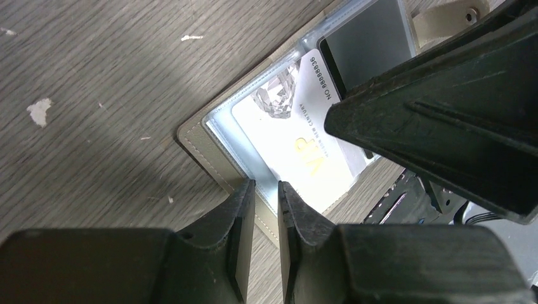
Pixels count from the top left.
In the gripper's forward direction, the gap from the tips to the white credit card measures 2.1 centimeters.
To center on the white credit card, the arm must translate right.
